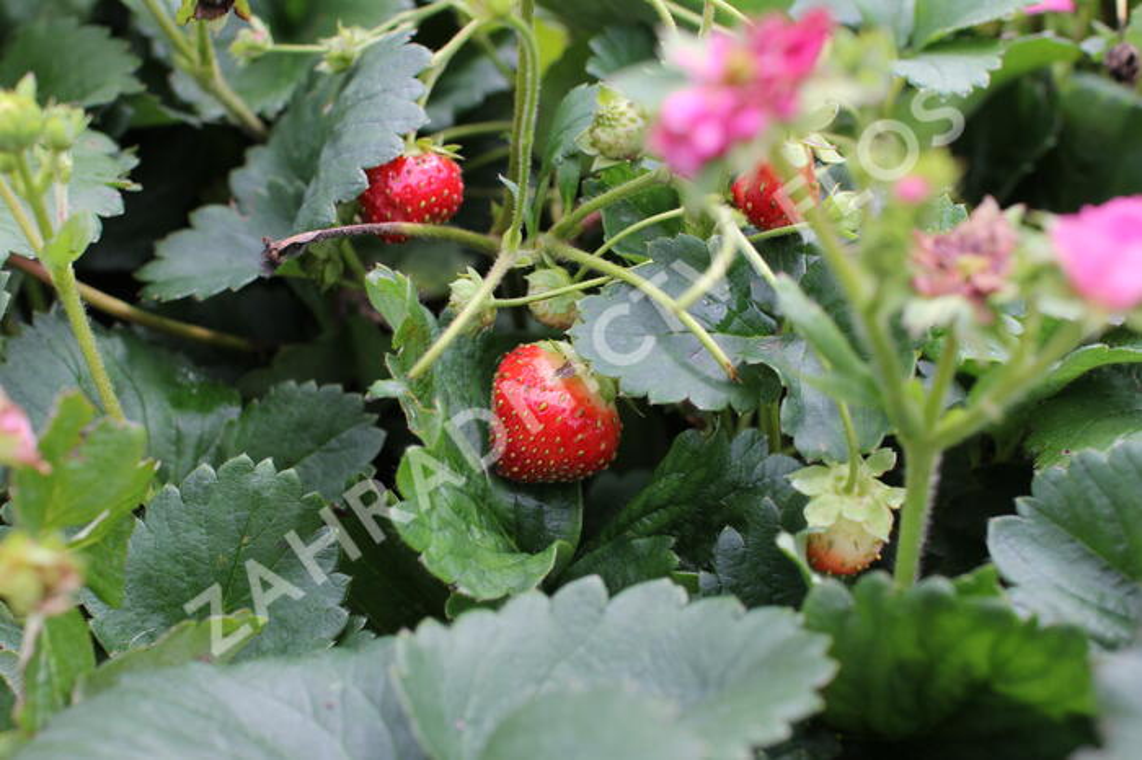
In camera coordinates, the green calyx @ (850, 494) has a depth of 34.5 centimetres.
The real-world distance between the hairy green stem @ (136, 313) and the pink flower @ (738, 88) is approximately 22.5 centimetres.
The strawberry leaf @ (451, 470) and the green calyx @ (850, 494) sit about 7.5 centimetres from each other.
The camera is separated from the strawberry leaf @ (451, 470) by 35.7 centimetres.
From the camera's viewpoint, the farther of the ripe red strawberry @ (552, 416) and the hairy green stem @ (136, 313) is the hairy green stem.
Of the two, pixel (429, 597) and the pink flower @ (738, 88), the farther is pixel (429, 597).
